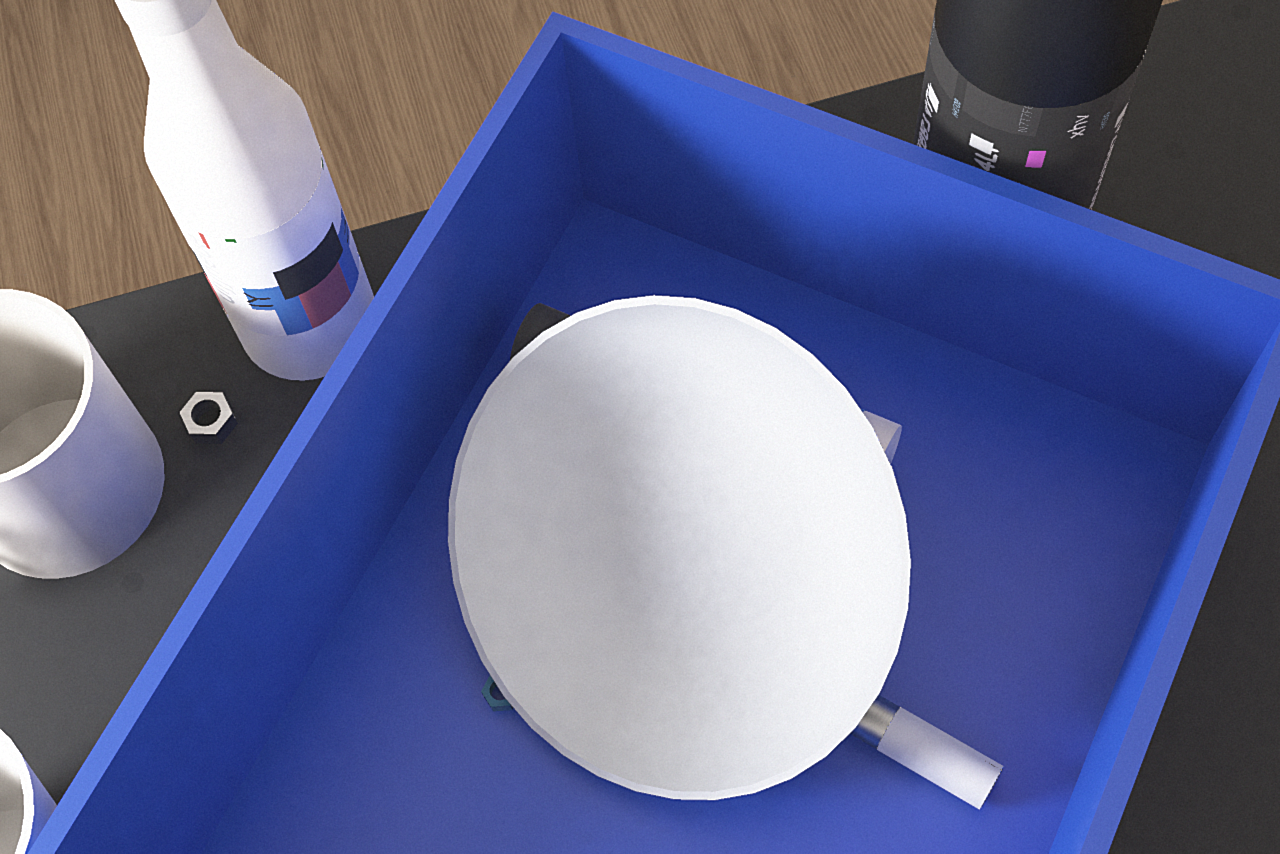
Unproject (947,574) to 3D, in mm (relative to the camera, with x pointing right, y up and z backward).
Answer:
(122, -58, -702)

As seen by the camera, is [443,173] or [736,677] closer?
[736,677]

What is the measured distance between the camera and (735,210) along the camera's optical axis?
733mm

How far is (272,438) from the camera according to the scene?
0.744 metres

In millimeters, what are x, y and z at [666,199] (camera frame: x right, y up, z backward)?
(11, 96, -752)

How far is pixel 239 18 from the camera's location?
6.203 ft

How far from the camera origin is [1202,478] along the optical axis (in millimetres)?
677

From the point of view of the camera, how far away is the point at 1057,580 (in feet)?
2.292

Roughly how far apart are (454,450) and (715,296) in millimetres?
130

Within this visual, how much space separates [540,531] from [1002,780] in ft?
0.655

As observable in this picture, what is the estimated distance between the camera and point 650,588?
68.9 cm

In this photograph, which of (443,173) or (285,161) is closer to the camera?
(285,161)

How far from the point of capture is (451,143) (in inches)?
71.24

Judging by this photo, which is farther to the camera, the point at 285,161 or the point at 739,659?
the point at 739,659

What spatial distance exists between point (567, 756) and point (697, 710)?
52mm

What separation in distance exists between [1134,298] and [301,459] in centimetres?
30.8

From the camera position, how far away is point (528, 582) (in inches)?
27.32
